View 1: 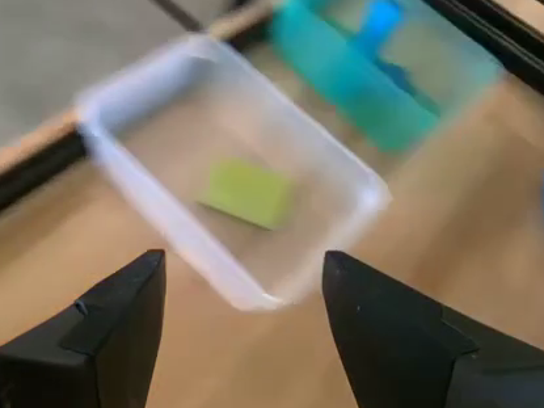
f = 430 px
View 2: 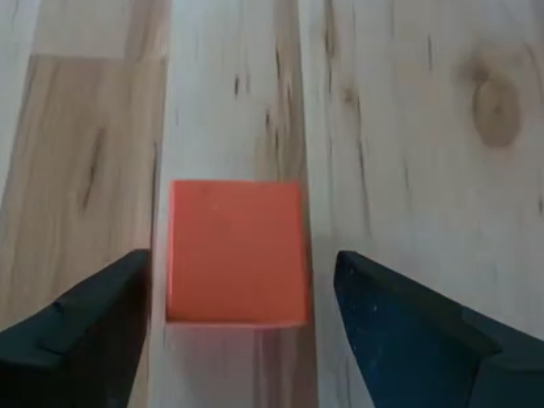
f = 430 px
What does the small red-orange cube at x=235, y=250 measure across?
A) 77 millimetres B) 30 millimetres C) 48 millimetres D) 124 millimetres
B) 30 millimetres
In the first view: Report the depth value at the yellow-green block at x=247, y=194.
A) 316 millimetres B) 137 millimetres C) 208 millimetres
A) 316 millimetres
